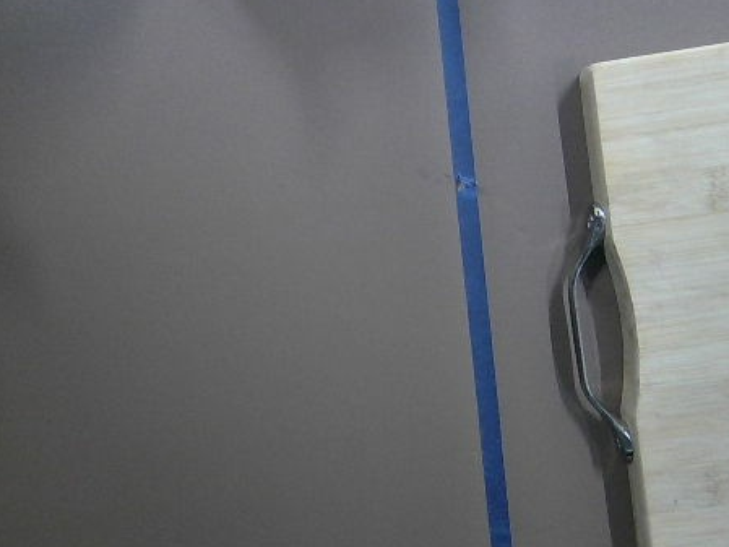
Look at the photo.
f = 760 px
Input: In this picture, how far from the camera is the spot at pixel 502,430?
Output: The spot at pixel 502,430 has a depth from the camera of 35.0cm.
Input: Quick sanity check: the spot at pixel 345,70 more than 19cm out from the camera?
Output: Yes.
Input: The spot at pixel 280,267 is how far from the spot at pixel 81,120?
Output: In the real scene, the spot at pixel 81,120 and the spot at pixel 280,267 are separated by 11.4cm, point to point.
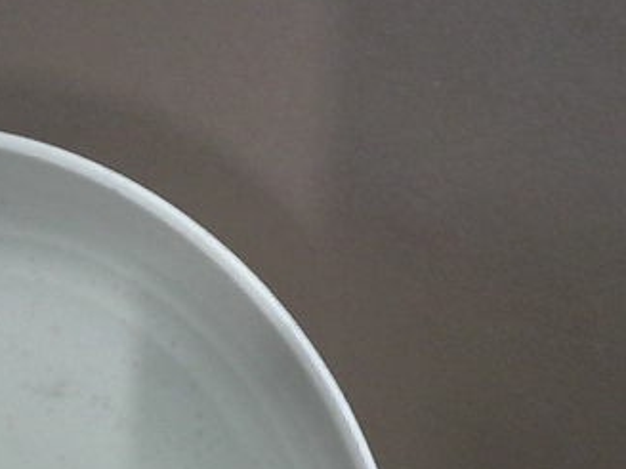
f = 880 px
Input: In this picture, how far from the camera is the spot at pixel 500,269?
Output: The spot at pixel 500,269 has a depth from the camera of 17.4cm.
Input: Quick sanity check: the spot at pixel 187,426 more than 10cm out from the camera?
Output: Yes.
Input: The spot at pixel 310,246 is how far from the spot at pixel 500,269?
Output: In the real scene, the spot at pixel 500,269 and the spot at pixel 310,246 are separated by 3.9cm, point to point.
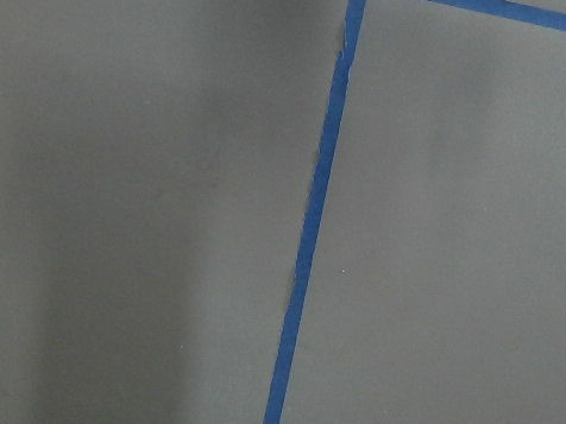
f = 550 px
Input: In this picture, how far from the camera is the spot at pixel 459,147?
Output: The spot at pixel 459,147 has a depth from the camera of 33.1cm.
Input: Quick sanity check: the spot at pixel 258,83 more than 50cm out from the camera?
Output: No.
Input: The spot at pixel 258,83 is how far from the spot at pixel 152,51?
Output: In the real scene, the spot at pixel 152,51 and the spot at pixel 258,83 are separated by 6.4cm, point to point.
